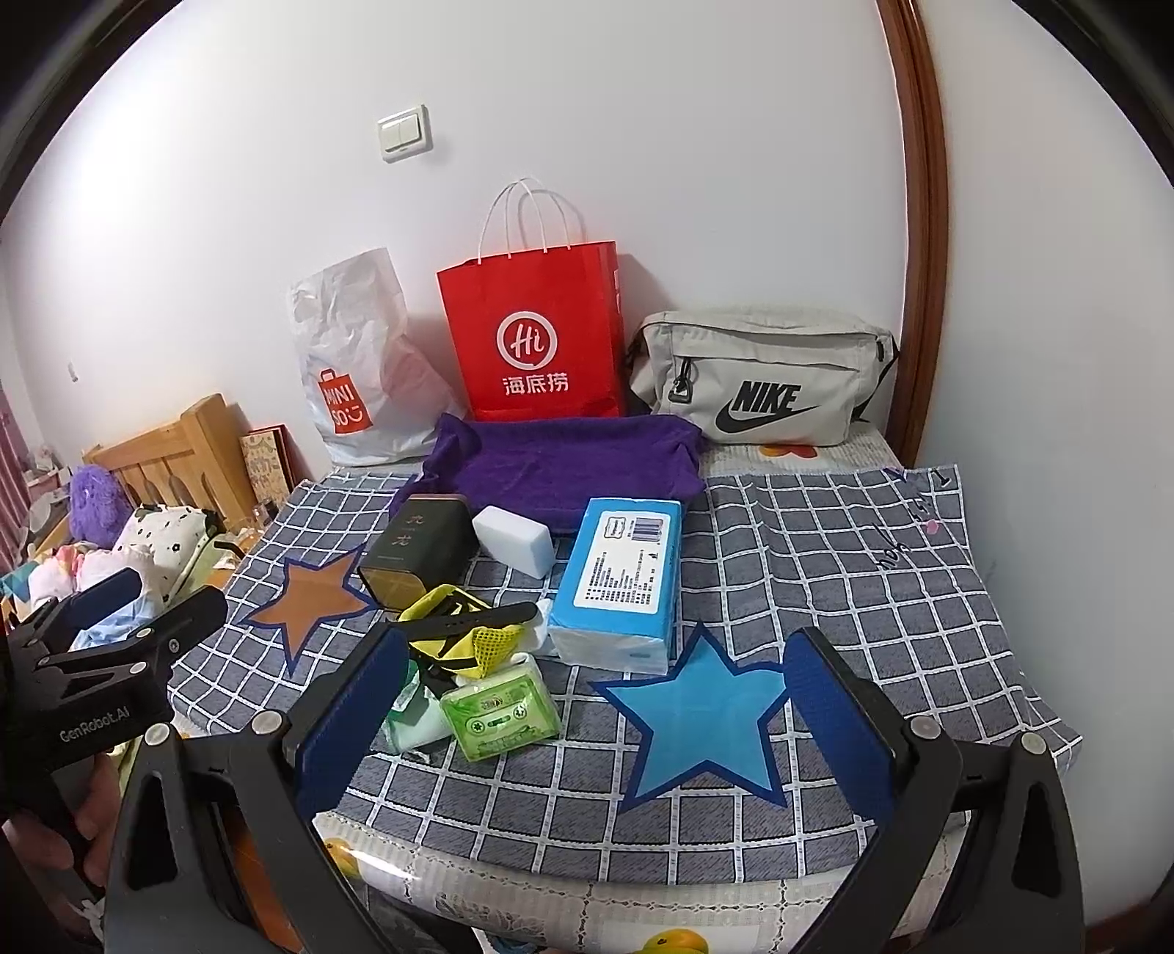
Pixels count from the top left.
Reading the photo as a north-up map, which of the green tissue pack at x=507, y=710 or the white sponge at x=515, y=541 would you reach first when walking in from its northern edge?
The white sponge.
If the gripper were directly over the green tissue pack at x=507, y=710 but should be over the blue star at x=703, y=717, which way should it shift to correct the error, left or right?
Right.
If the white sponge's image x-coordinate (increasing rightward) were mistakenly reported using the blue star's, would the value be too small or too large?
Too large.
